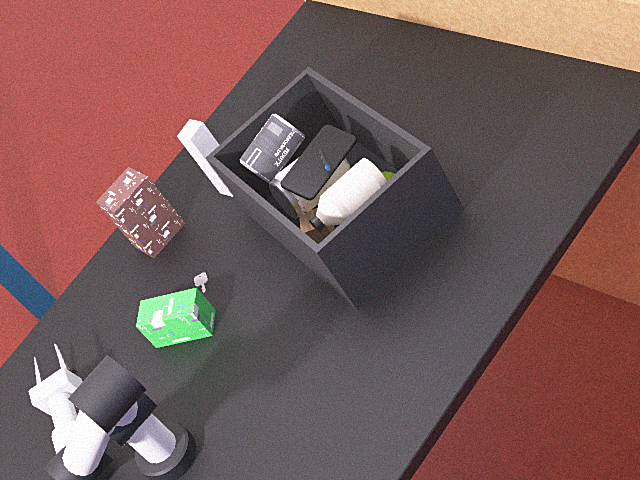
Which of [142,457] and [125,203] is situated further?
[125,203]

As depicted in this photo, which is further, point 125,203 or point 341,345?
point 125,203

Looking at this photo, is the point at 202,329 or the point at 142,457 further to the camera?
the point at 202,329

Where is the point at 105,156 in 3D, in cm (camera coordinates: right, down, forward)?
(-73.8, -28.7, 418.9)

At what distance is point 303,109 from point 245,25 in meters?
2.072

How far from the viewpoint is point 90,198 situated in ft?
13.396

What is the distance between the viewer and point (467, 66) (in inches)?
92.93

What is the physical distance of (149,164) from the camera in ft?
13.321

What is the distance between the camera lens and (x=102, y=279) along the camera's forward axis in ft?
7.982

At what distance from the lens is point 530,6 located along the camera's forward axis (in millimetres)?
2207

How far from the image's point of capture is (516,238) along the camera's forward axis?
2053mm

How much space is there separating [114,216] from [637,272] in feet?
4.011

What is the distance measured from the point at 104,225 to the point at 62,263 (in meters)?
0.182

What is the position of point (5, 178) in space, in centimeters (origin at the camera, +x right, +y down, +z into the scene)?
(-112.7, -22.0, 436.0)

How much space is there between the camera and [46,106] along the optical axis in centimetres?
452.9

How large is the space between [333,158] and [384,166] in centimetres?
14.6

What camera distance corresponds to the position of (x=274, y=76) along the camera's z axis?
2595mm
